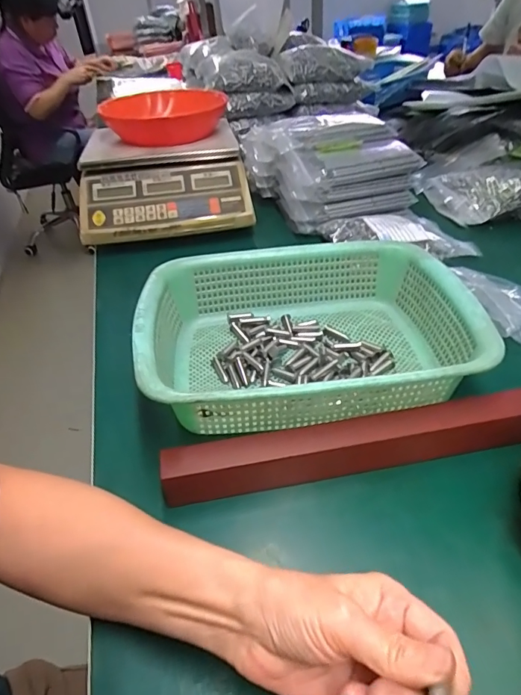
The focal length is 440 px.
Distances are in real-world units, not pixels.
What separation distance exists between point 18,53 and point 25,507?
1.74 metres

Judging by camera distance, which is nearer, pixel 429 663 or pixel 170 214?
pixel 429 663

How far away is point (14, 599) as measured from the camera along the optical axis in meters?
0.80

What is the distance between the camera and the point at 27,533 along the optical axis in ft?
0.90

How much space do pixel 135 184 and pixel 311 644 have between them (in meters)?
0.63

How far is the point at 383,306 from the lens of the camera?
501mm

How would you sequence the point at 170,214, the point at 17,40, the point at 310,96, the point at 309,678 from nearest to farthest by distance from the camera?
the point at 309,678
the point at 170,214
the point at 310,96
the point at 17,40

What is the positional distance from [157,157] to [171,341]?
37.2cm

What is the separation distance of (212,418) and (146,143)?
0.53 meters

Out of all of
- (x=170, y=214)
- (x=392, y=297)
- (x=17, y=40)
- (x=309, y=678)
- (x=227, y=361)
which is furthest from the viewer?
(x=17, y=40)

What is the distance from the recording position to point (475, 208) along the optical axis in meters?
0.66

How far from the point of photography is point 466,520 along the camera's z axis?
323mm

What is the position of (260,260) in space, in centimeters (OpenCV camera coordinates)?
(0.0, -9.5, 47.6)

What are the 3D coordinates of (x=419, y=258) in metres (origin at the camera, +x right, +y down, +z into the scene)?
(0.163, -0.091, 0.450)

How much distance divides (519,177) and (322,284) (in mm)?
394

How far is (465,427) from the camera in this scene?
1.111 feet

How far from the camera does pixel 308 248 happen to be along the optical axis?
1.579 ft

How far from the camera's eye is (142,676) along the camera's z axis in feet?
0.82

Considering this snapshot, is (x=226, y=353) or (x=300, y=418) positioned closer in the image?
(x=300, y=418)

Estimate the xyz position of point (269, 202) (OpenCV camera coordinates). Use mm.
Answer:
(16, -250, 754)

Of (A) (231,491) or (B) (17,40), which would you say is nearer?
(A) (231,491)

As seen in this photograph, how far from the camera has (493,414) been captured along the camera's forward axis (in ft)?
1.12

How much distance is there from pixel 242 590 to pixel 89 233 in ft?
1.78
